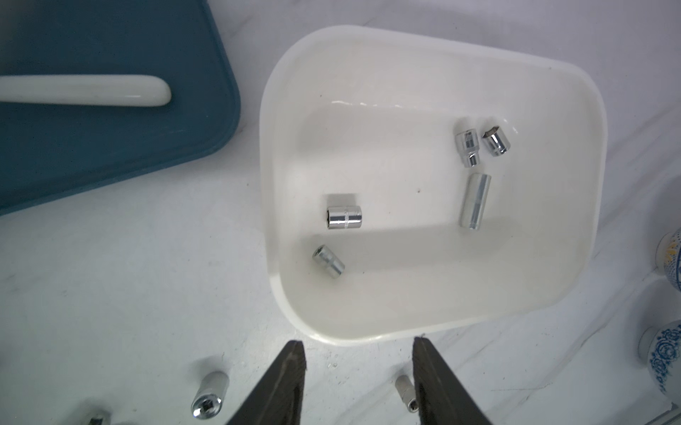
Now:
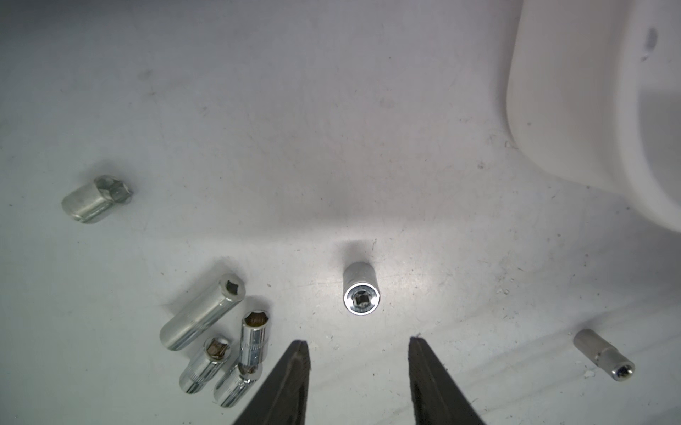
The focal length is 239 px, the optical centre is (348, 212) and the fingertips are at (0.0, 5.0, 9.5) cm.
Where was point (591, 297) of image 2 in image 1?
[396, 353]
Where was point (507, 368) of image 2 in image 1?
[353, 420]
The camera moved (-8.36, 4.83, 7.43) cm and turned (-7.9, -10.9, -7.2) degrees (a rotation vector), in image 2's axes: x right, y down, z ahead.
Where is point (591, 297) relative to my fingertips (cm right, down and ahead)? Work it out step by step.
In image 1: (396, 353)
Lens distortion: small
Without the rotation = (396, 353) rotated by (7.9, 10.9, 7.2) degrees = (424, 325)
Shift in x = 424 - 591 = -167 px
Pixels from centre = 424 - 348 = 76 px
Depth = (focal length * move right - pixels from centre * move ahead) / shift = (239 * (-8.36) - 76 * 7.43) / (-167) = (-1998.04 - 564.68) / (-167) = -2562.72 / (-167) = 15.3 cm
Right of the camera: about 15.5 cm
Down from the camera: about 5.1 cm
From the fingertips = (right, down, depth) - fingertips = (15.5, 5.1, 15.3) - (0.0, 5.0, 9.5) = (15.5, 0.1, 5.8) cm
Would closing now pinch that exact spot? no
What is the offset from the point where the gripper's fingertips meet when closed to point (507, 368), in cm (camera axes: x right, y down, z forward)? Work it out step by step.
In image 1: (353, 420)
Lens distortion: small
Without the rotation = (353, 420) rotated by (7.9, 10.9, 7.2) degrees = (374, 372)
Shift in x = 374 - 507 = -133 px
Pixels from centre = 374 - 348 = 26 px
Depth = (focal length * move right - pixels from centre * move ahead) / shift = (239 * (-8.36) - 26 * 7.43) / (-133) = (-1998.04 - 193.18) / (-133) = -2191.22 / (-133) = 16.5 cm
Right of the camera: about 10.9 cm
Down from the camera: about 10.1 cm
From the fingertips = (right, down, depth) - fingertips = (10.9, 10.1, 16.5) - (0.0, 5.0, 9.5) = (10.9, 5.1, 7.0) cm
Would closing now pinch that exact spot? no
